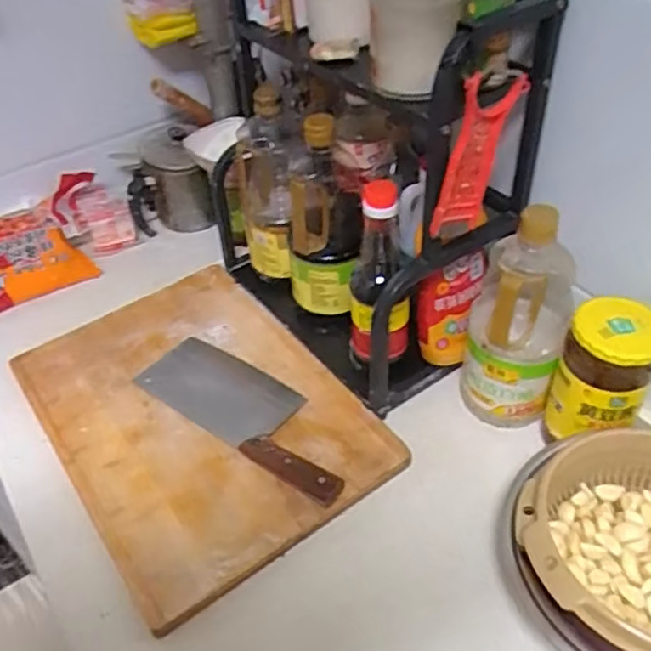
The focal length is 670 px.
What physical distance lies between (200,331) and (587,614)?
56.7 centimetres

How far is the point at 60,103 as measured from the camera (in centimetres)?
95.9

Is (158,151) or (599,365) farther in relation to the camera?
(158,151)

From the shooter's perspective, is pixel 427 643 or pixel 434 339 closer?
pixel 427 643

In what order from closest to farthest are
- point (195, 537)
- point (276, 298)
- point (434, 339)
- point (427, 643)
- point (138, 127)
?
point (427, 643) → point (195, 537) → point (434, 339) → point (276, 298) → point (138, 127)

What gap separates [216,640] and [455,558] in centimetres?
24.1

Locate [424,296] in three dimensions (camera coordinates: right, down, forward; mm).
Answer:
(109, -32, 742)

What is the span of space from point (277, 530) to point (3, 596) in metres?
1.132

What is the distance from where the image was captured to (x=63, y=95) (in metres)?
0.957

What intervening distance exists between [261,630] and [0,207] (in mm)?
716

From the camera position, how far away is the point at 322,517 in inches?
26.42

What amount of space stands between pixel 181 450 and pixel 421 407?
0.283 meters

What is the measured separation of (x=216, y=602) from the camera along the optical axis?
649 millimetres

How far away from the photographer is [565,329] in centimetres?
66.8

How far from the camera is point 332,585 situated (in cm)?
66.1

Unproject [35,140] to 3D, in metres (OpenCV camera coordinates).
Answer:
(-0.421, -0.268, 0.976)

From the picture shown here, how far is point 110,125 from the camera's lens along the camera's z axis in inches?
40.09

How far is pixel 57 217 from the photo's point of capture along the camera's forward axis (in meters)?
1.010

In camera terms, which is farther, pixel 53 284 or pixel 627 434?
pixel 53 284

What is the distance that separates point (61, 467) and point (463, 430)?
45.5cm

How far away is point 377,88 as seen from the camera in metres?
0.619

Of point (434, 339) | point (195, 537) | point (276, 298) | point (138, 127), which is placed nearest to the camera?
point (195, 537)

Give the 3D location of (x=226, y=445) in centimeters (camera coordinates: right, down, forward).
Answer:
(-11.1, 13.5, 75.3)
